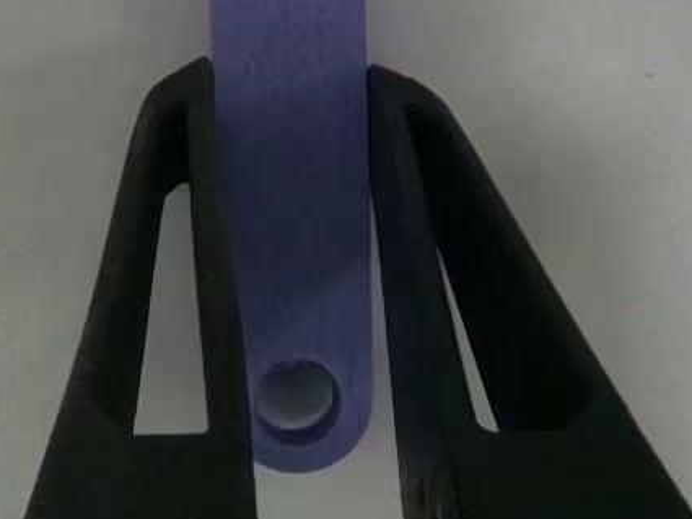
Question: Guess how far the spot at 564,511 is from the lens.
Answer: 76 mm

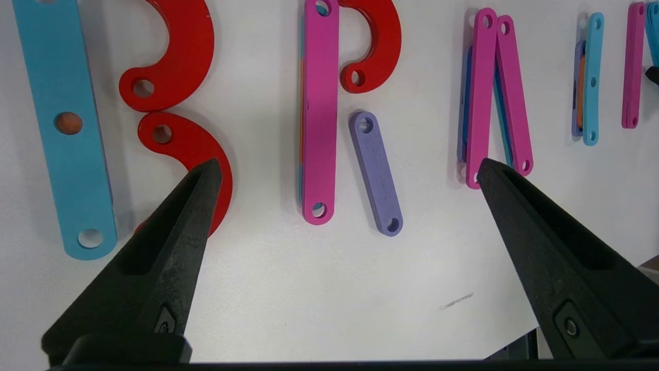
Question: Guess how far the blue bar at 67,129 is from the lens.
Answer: 139 mm

